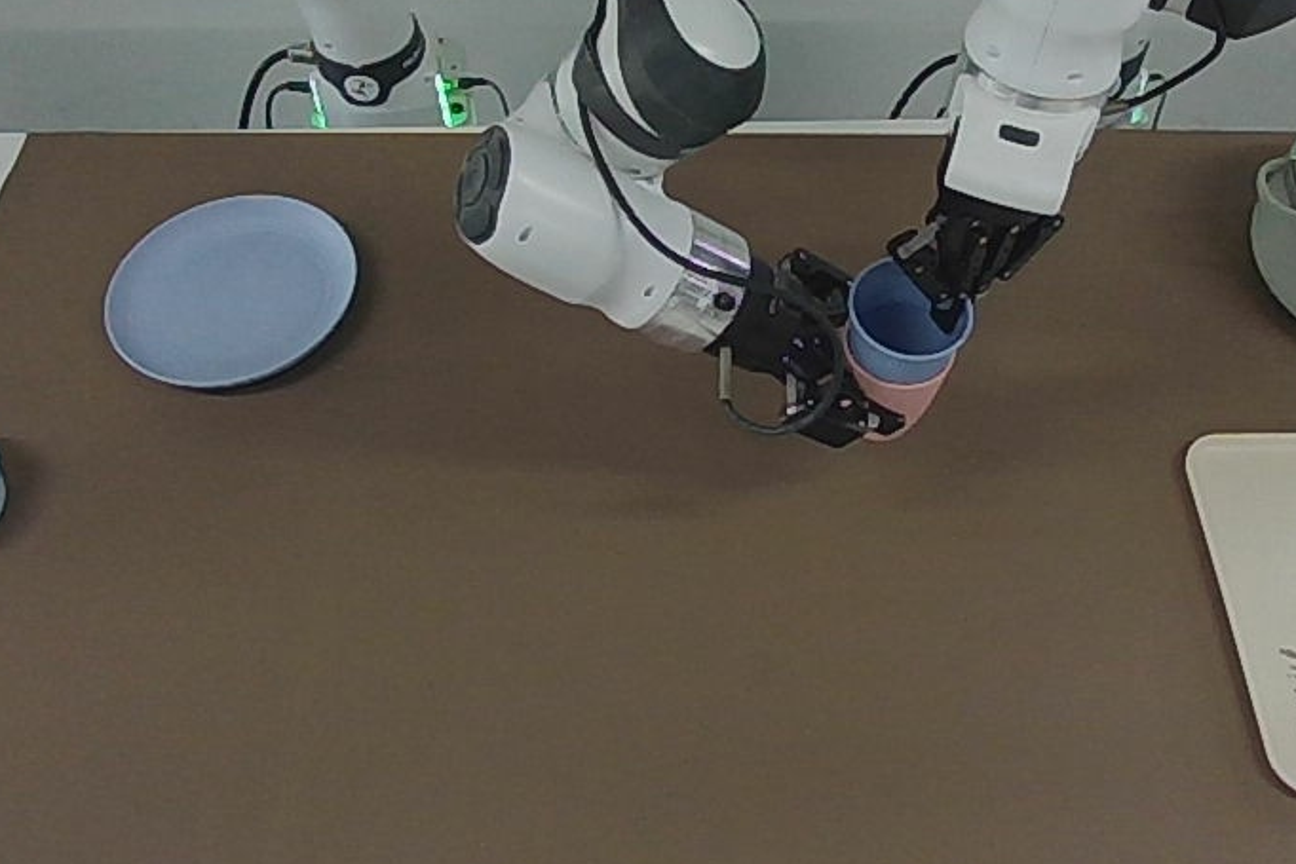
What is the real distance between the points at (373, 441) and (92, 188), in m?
0.446
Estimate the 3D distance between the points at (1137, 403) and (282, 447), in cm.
75.6
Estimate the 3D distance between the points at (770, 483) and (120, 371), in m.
0.592
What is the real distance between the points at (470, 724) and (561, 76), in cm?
48.4
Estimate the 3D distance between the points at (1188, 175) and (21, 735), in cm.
116.1
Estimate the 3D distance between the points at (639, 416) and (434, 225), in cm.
31.4
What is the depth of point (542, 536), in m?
0.964
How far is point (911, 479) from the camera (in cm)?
100.2
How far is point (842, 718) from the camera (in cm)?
88.1
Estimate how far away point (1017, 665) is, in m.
0.907
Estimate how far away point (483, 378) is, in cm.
105.5
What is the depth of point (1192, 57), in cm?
200.9
